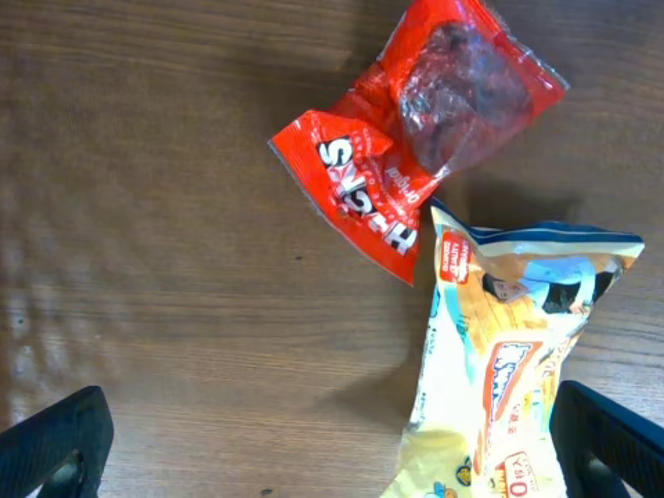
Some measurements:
- Robot, how far up or down in your own frame do you need to shift to line up with the red snack packet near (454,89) in cm? Answer in JSON. Count up as positive.
- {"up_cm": 4.4}
- What's the approach distance from the fingertips to the red snack packet in cm? Answer in JSON.
- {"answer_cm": 18.5}
- Please report the left/right offset of the yellow snack bag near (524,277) from the gripper. In cm, please. Answer in JSON. Count right as positive.
- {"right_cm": 10.5}
- Which way, and how far, should the hand shift sideways to be centered on the red snack packet in cm? Answer in JSON. Count right as positive.
- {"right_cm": 6.5}
